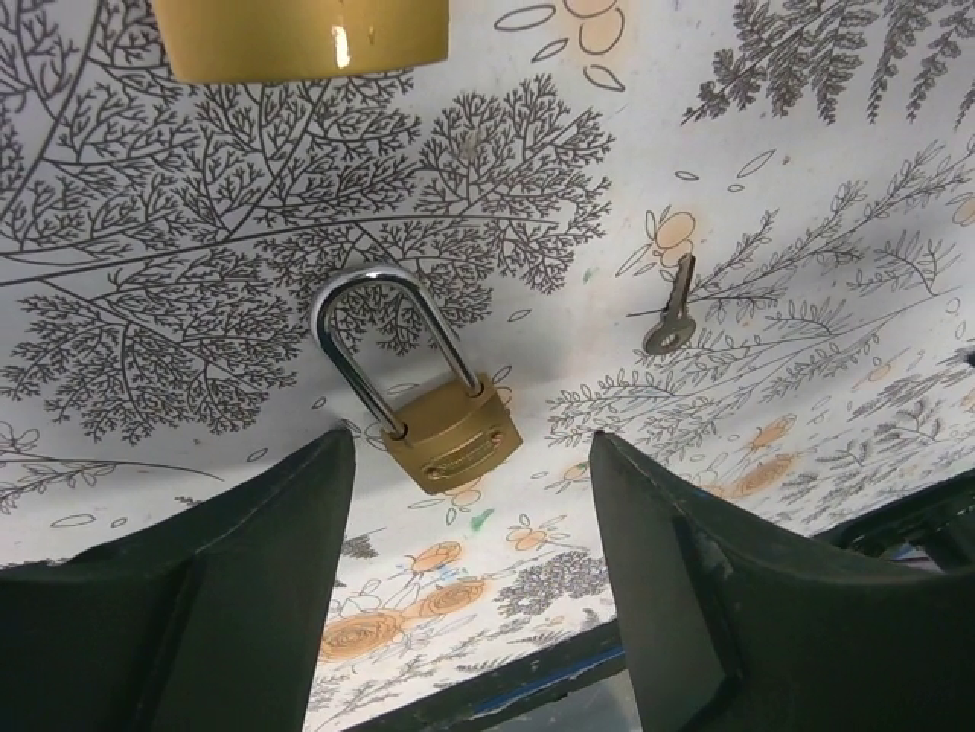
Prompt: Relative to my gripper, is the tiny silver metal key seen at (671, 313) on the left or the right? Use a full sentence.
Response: From the hand's current position, the tiny silver metal key seen at (671, 313) is to the right.

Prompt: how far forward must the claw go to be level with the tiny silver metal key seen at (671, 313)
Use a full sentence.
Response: Along the tool axis, the tiny silver metal key seen at (671, 313) sits beyond the tool tip by 31 millimeters.

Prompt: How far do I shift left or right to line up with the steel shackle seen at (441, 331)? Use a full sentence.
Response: In the left-right direction, the steel shackle seen at (441, 331) is displaced from the claw by 6 millimeters left.

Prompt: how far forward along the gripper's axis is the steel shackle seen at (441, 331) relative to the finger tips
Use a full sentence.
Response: The approach depth from the fingertips to the steel shackle seen at (441, 331) is about 10 millimeters.

